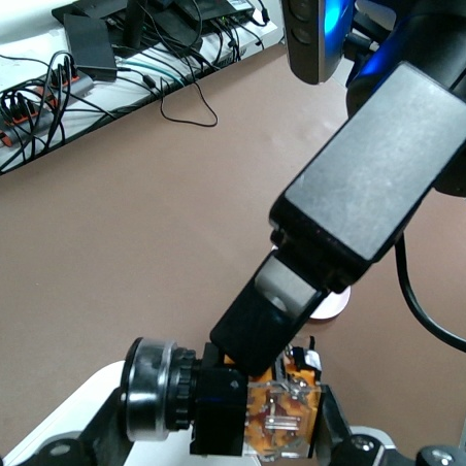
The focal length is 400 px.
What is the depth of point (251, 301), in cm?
14.2
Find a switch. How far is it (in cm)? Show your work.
Location: (230, 402)
Endpoints: (215, 454), (224, 368)
Size in the image = √((224 - 215)² + (454 - 368)²) = 86 px
True size ≈ 2.9 cm
Distance from the camera = focal length · true size / size in the image = 400 · 2.9 / 86 = 13.5 cm
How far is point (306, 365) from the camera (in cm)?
14.3
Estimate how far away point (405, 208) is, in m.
0.13
